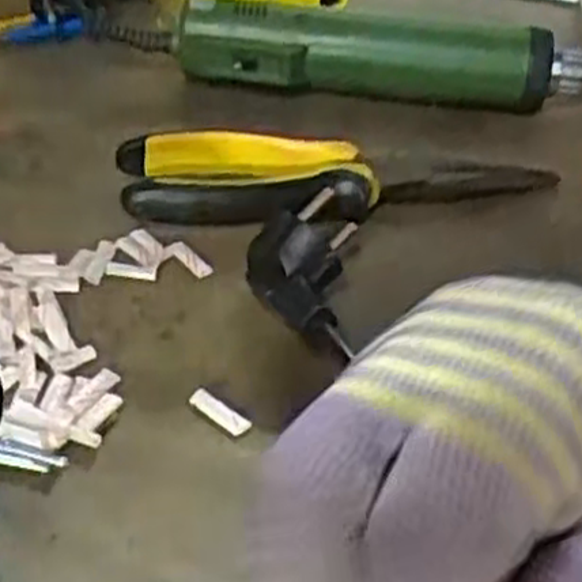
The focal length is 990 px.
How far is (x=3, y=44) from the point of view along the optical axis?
1.668 feet

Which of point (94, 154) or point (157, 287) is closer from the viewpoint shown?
point (157, 287)

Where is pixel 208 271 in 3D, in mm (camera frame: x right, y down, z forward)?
(-32, -8, 389)

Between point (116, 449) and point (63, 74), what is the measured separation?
245 mm

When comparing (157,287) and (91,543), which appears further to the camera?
(157,287)

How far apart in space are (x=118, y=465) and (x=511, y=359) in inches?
7.09

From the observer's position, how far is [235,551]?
0.290 meters

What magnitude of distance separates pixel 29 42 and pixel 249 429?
285 millimetres

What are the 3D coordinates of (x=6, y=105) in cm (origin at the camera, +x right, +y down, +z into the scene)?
(-13.3, -8.7, 46.8)

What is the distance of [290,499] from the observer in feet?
0.553

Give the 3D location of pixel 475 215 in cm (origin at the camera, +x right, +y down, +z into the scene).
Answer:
(8.2, -3.4, 43.8)

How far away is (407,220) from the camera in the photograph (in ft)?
1.419

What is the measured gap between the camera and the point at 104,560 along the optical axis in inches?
11.31

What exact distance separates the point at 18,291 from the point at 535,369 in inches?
9.67

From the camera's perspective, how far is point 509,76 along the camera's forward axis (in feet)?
1.633

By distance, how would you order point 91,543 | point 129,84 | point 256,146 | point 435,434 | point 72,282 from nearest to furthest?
1. point 435,434
2. point 91,543
3. point 72,282
4. point 256,146
5. point 129,84

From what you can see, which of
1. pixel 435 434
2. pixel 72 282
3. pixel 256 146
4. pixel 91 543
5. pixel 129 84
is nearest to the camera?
pixel 435 434

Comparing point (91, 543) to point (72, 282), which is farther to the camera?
point (72, 282)

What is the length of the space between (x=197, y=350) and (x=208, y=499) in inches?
2.67

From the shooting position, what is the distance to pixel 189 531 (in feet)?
0.970

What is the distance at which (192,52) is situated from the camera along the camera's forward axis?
49.0 cm

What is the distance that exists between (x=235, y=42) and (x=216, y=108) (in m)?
0.033

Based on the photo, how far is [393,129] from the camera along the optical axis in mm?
490
